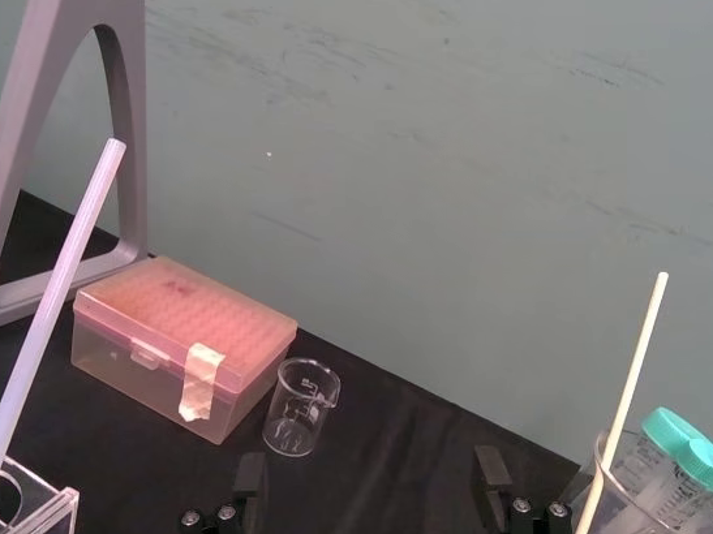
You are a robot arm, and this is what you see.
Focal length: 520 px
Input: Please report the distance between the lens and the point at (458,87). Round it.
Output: 61 cm.
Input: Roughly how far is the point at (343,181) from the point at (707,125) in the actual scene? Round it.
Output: 41 cm.
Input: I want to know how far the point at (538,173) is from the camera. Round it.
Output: 61 cm.
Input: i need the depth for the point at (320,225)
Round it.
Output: 71 cm.
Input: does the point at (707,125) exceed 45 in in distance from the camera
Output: No.
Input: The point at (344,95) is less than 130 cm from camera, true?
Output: Yes.
